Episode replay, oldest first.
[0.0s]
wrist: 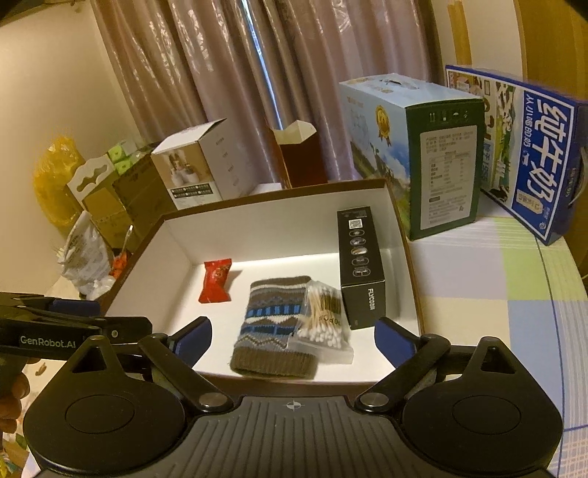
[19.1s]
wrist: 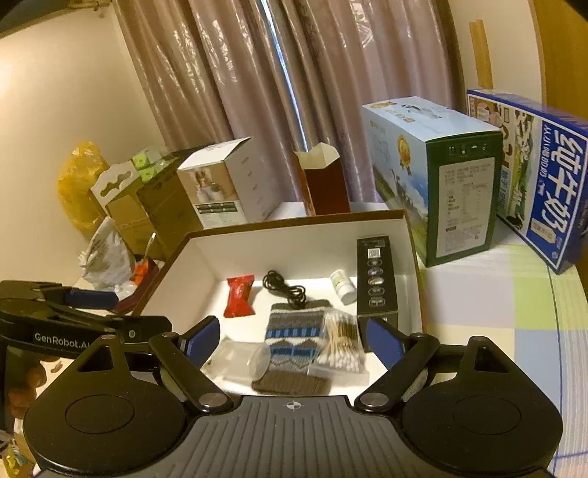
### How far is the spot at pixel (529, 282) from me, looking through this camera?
298 millimeters

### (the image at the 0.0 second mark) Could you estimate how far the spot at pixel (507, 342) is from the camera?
230 millimeters

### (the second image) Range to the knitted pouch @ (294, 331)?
345 millimeters

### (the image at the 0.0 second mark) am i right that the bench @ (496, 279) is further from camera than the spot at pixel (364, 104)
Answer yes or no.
No

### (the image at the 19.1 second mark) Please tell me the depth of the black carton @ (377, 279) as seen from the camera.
300 millimeters

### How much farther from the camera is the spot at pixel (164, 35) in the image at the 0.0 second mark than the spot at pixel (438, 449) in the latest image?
968 millimeters

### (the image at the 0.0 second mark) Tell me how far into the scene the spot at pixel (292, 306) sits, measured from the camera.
327 millimeters

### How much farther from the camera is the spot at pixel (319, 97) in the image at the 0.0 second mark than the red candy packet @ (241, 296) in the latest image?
729 millimeters

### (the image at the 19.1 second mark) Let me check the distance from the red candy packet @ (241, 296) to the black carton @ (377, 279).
215 millimeters

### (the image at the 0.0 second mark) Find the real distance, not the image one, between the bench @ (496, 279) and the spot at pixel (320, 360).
254 millimeters

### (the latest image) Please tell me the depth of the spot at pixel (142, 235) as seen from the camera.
1111 millimeters

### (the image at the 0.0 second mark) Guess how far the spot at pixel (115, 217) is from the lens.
1003 millimeters

